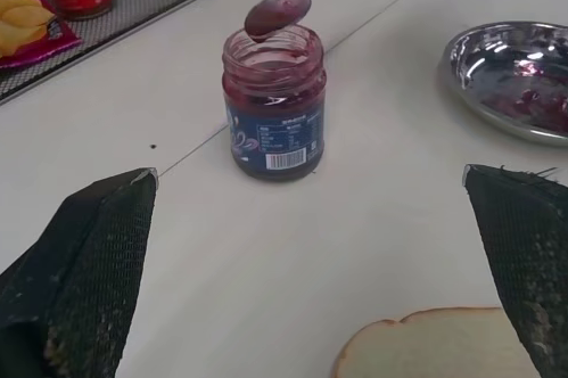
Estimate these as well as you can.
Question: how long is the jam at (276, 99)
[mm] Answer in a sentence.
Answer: It measures roughly 84 mm.

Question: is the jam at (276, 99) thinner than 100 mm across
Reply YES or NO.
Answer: YES

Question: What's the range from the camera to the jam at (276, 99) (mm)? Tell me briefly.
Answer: 229 mm, roughly.

